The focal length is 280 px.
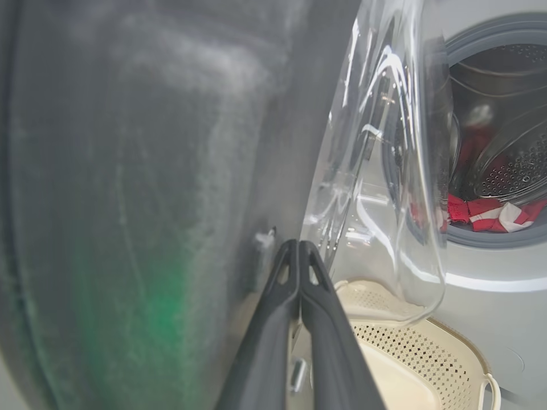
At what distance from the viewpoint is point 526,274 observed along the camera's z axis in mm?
389

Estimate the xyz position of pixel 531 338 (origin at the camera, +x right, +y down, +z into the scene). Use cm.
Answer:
(42.0, 21.8, 40.9)

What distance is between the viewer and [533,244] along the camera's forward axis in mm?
371

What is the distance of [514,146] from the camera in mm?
538

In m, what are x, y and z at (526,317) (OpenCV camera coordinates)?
(0.400, 0.179, 0.401)

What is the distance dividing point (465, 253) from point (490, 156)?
11.12 inches

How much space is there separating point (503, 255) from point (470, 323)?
0.464 feet

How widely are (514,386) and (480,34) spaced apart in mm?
594

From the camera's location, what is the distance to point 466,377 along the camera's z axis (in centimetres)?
43.3

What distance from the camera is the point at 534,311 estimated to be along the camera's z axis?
39.1 centimetres

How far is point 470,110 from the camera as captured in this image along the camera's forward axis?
0.543 metres

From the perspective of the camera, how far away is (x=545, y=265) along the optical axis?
0.370 m

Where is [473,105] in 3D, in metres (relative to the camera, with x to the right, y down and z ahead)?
(0.414, -0.205, 0.535)

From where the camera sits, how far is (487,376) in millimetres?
394

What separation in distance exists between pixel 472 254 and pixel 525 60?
14.12 inches

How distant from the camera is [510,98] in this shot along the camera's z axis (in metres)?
0.496
